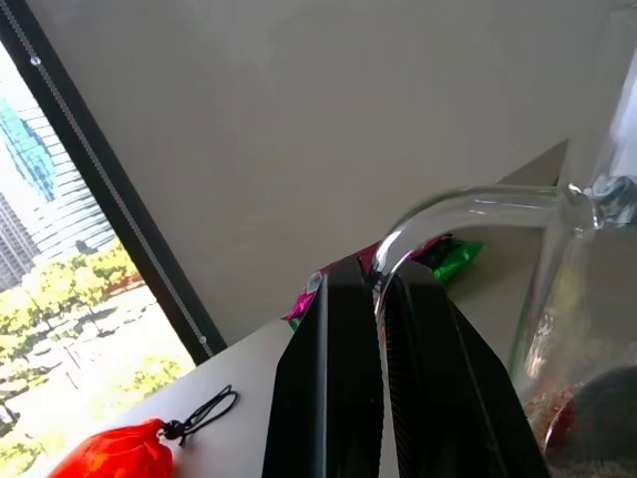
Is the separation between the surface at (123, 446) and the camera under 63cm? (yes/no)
Yes
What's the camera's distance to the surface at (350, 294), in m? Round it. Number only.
0.08
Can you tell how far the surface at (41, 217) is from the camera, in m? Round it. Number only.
1.02
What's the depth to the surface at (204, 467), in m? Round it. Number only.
0.34
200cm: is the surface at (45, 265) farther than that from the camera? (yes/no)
No
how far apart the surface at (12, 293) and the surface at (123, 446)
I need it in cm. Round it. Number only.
91
